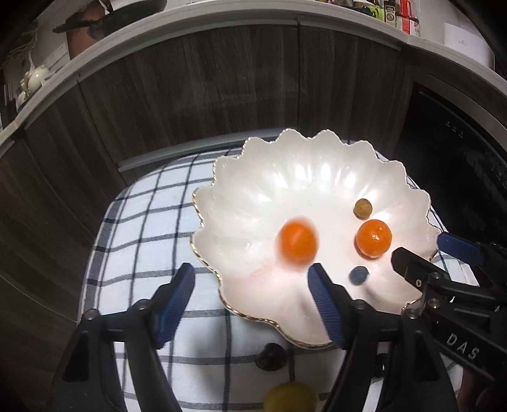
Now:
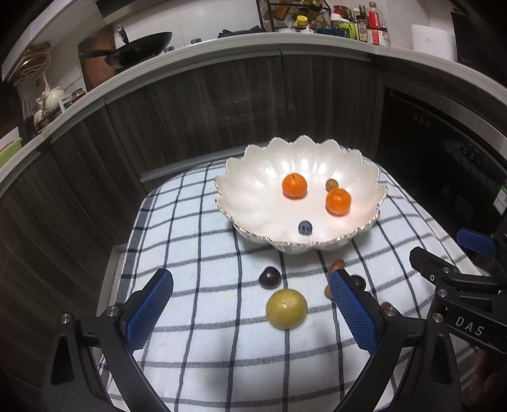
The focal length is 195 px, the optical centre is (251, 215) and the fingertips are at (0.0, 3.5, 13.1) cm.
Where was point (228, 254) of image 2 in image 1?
[212, 311]
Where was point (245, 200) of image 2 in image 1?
[239, 224]
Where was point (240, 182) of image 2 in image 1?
[233, 194]
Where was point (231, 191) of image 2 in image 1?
[219, 210]
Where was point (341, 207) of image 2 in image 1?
[379, 250]
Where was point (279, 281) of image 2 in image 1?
[285, 364]
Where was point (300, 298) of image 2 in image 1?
[308, 395]
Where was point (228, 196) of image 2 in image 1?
[215, 220]
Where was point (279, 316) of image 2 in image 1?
out of view
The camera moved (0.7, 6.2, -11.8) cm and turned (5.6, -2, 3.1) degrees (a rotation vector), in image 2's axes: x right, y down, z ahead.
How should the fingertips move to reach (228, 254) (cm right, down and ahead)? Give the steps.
In image 1: (212, 311)
Lens distortion: too large to triangulate
Estimated depth ~ 29.5 cm
Right of the camera = (x - centre x) * depth / focal length = (228 - 251) * 29.5 / 195 = -3.5 cm
Down from the camera = (y - centre y) * depth / focal length = (254 - 215) * 29.5 / 195 = 5.9 cm
From the fingertips = (right, down, depth) - fingertips = (-3.5, 5.9, 29.5) - (0.0, 3.5, 13.1) = (-3.5, 2.4, 16.4) cm
Between the fingers? no
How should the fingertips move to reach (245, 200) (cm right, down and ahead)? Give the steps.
In image 1: (239, 224)
Lens distortion: small
With the camera's turn undone = (239, 224) rotated by (-5.6, 2, -3.1) degrees = (247, 244)
Disparity in y = 244 - 200 = 44 px
Pixels from centre = 244 - 215 = 29 px
Depth = (focal length * move down - pixels from centre * move ahead) / disparity = (195 * 6.2 - 29 * (-11.8)) / 44 = (1209 - (-342.2)) / 44 = 1551.2 / 44 = 35.3 cm
Right of the camera = (x - centre x) * depth / focal length = (245 - 251) * 35.3 / 195 = -1.1 cm
Down from the camera = (y - centre y) * depth / focal length = (200 - 215) * 35.3 / 195 = -2.7 cm
From the fingertips = (right, down, depth) - fingertips = (-1.1, -2.7, 35.3) - (0.0, 3.5, 13.1) = (-1.1, -6.2, 22.2) cm
Between the fingers? no
